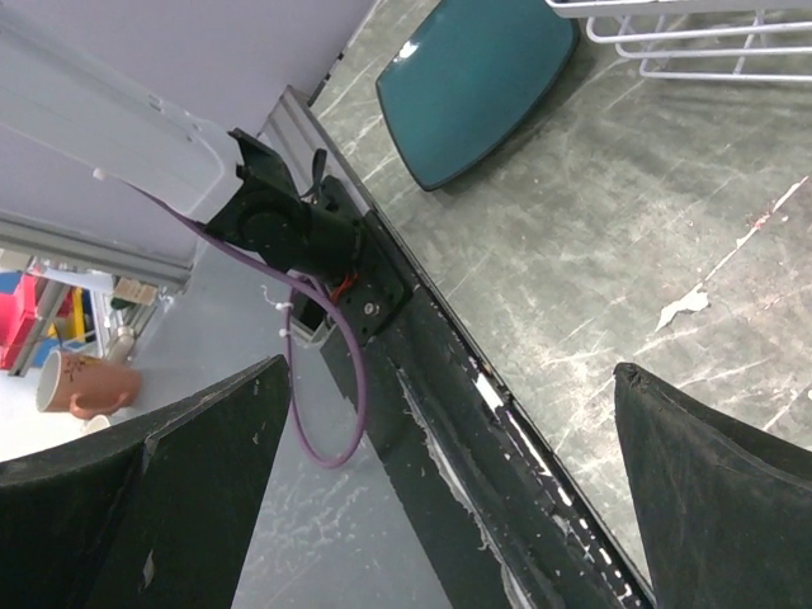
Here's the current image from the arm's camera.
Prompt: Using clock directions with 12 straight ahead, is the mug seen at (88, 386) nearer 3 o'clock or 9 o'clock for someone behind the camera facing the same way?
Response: 9 o'clock

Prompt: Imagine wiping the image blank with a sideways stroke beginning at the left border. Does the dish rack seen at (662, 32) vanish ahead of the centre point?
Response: no

